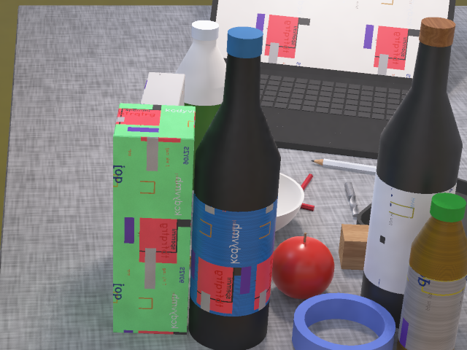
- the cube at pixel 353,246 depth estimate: 115 cm
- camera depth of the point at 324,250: 109 cm
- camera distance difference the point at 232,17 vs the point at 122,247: 63 cm
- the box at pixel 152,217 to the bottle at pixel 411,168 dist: 24 cm
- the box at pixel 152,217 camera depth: 98 cm
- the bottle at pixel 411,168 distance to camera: 99 cm
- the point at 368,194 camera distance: 131 cm
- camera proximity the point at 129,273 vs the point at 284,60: the point at 129,273
